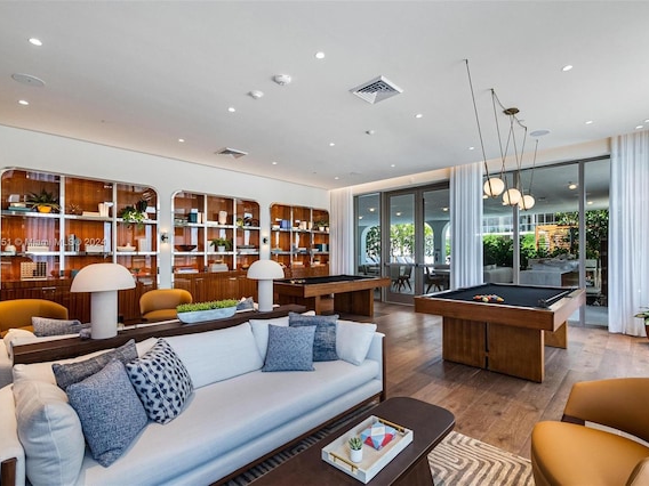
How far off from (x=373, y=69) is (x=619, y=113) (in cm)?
369

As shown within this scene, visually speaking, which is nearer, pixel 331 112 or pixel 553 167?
pixel 331 112

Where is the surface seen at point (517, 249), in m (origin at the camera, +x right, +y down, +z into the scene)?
(3.94, 0.13, 6.79)

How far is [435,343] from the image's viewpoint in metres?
5.01

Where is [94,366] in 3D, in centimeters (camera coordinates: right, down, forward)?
(-135, 73, 195)

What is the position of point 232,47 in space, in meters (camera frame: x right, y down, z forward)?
(-0.82, -1.75, 2.97)

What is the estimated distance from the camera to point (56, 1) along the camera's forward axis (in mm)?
2415

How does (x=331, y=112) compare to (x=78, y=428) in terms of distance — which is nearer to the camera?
(x=78, y=428)

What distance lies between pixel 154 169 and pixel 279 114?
11.1 ft

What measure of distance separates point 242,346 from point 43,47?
3.17 metres

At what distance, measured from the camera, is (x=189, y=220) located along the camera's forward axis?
716 cm

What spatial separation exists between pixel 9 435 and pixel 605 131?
730 cm

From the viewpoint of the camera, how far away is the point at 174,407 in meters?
1.98

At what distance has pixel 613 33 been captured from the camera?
2.77m

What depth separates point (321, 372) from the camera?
2.66 m

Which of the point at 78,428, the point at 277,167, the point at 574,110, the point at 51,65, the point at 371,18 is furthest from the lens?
the point at 277,167

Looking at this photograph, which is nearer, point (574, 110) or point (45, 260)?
point (574, 110)

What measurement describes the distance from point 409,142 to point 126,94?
13.4 ft

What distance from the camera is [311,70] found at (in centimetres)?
334

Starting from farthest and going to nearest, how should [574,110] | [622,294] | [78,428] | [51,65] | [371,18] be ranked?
[622,294] → [574,110] → [51,65] → [371,18] → [78,428]

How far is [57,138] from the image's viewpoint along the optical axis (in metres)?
5.37

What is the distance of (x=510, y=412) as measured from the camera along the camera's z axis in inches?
115

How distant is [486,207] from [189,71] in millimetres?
6314
